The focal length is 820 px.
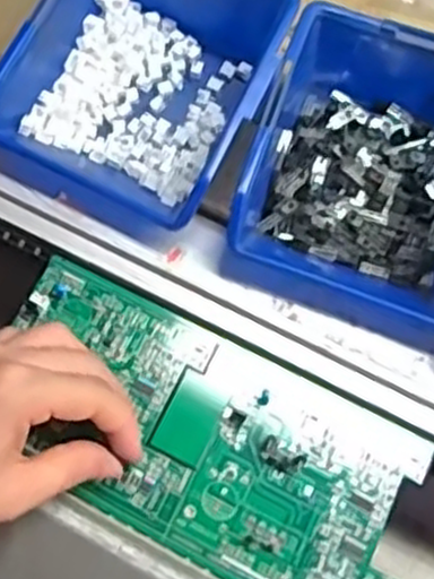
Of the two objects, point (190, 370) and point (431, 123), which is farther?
point (431, 123)

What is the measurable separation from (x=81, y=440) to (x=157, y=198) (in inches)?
4.88

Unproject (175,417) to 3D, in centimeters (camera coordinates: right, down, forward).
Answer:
(-2.0, 5.9, 39.1)

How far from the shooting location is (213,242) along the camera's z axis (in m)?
0.407

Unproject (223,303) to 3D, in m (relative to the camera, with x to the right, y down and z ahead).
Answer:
(0.003, 0.006, 0.402)

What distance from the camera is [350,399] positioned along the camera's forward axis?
1.312ft

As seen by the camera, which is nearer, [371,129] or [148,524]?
[148,524]

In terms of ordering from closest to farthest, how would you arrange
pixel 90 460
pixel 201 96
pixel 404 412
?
1. pixel 90 460
2. pixel 404 412
3. pixel 201 96

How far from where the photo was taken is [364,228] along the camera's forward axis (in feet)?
1.370

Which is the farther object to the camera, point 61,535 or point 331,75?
point 331,75

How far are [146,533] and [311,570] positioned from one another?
73mm

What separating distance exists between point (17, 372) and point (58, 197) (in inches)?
4.54

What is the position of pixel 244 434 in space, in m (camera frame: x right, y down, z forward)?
(0.012, 0.066, 0.391)

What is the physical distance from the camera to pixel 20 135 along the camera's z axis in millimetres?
407

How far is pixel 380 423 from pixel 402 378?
2.4 centimetres

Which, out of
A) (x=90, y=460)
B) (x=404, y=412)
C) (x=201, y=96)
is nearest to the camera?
(x=90, y=460)

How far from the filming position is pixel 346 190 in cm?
42.4

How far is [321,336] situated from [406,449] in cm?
6.3

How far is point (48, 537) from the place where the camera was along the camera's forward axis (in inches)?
14.10

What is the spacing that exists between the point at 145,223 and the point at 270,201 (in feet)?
0.215

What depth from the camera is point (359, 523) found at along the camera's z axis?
0.382 metres

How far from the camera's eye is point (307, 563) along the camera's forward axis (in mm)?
375

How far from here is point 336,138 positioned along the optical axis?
0.429 metres
